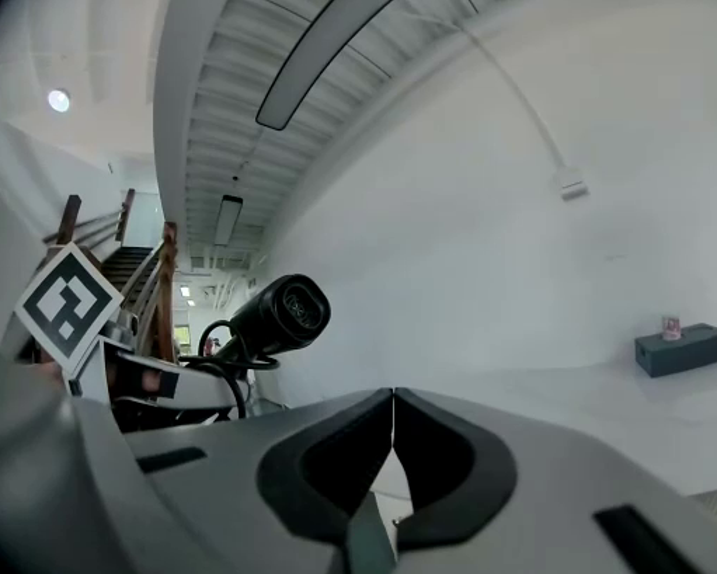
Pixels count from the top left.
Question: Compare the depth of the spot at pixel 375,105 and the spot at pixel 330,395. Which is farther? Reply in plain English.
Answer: It's the spot at pixel 330,395.

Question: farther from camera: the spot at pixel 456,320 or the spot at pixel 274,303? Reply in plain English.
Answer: The spot at pixel 456,320 is the more distant one.

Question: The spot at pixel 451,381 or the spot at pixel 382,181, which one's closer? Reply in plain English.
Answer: the spot at pixel 451,381

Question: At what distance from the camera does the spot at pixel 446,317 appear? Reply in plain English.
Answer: I'd estimate 796 millimeters.

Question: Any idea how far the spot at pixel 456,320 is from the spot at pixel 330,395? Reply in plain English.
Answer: My estimate is 1114 millimeters.

